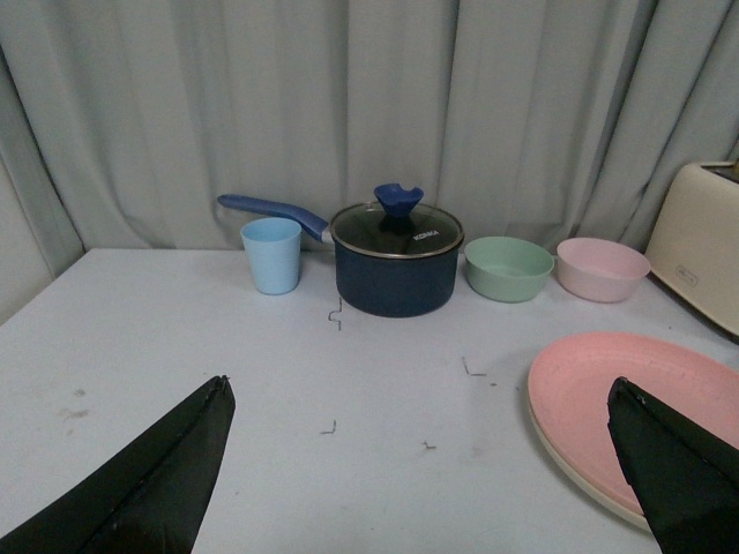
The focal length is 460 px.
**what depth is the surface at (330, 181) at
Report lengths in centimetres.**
64.0 centimetres

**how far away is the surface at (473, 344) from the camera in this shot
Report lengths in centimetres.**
53.4 centimetres

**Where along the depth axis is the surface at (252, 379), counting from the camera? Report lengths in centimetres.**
47.9 centimetres

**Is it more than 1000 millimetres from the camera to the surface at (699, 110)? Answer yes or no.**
no

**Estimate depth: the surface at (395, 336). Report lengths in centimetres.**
54.5 centimetres

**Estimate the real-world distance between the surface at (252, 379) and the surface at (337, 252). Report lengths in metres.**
0.185 metres

